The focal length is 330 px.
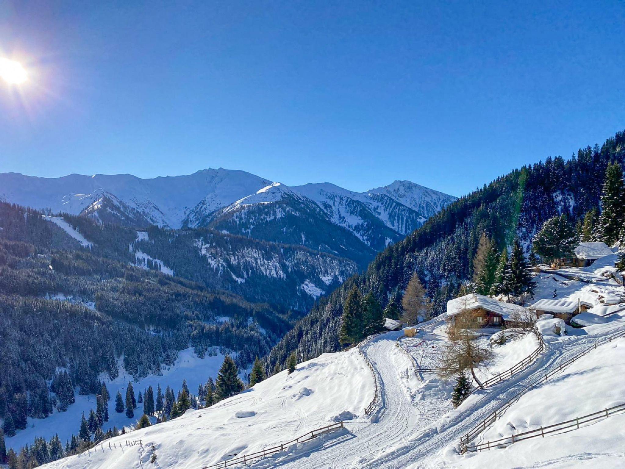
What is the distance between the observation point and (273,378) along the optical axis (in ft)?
197

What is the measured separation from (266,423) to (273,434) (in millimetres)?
4012

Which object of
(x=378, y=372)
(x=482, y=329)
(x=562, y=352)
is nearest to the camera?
(x=562, y=352)

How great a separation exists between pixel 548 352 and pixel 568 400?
14.3 metres

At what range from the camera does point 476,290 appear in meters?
72.2

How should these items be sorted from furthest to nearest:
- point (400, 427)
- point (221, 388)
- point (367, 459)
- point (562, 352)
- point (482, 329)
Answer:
point (221, 388) > point (482, 329) > point (562, 352) > point (400, 427) > point (367, 459)

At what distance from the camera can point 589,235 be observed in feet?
253

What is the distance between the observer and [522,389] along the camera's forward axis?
2838 centimetres

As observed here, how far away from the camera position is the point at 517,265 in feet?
190

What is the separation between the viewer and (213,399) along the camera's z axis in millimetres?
69625

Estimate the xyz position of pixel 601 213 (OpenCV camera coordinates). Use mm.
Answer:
(58859, -4189, 67688)

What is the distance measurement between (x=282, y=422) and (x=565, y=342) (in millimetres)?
31608

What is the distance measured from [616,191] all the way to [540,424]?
5927 cm

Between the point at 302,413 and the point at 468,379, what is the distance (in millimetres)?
17410

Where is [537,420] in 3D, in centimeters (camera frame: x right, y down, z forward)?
(1430, 1184, 2116)

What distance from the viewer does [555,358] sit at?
32625mm

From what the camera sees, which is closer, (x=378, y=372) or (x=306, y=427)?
(x=306, y=427)

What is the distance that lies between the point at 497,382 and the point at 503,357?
9360 mm

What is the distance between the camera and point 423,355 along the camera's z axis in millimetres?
45344

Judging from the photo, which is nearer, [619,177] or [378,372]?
[378,372]

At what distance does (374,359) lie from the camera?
48344mm

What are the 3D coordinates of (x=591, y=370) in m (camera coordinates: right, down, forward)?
(21.62, 10.52, 25.81)

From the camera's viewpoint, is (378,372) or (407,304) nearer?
(378,372)
